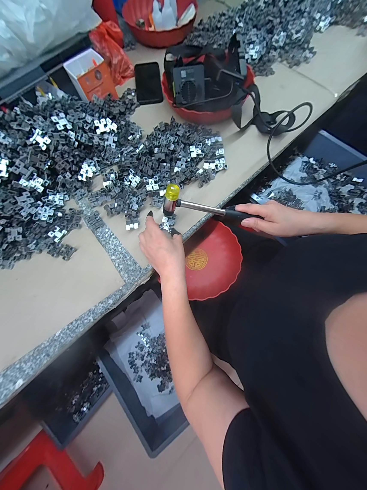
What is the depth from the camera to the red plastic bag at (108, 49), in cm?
46.3
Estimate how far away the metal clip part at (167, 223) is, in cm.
35.7
